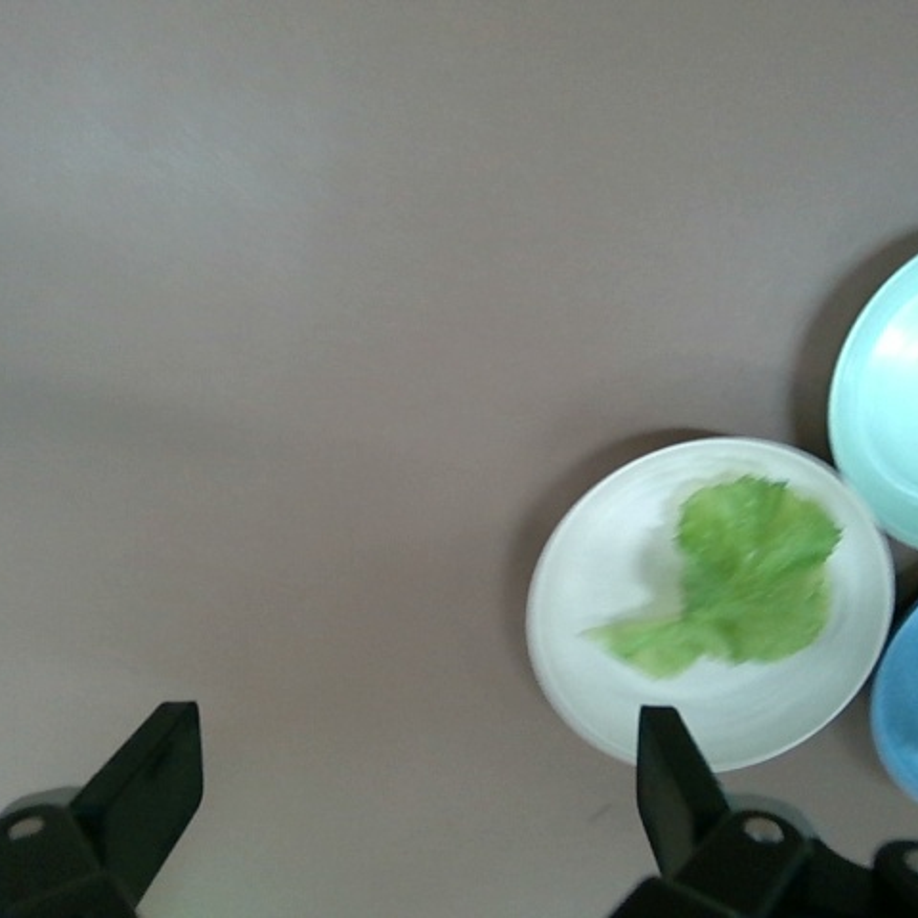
- After spinning the image a half circle, would the lettuce at x=737, y=574 lie right or left of centre?
a: right
b: left
- b
- Moving the lettuce at x=737, y=574 away from the photo's centre by pushing: which side is the pusher on, right or left?
a: right
b: left
- b
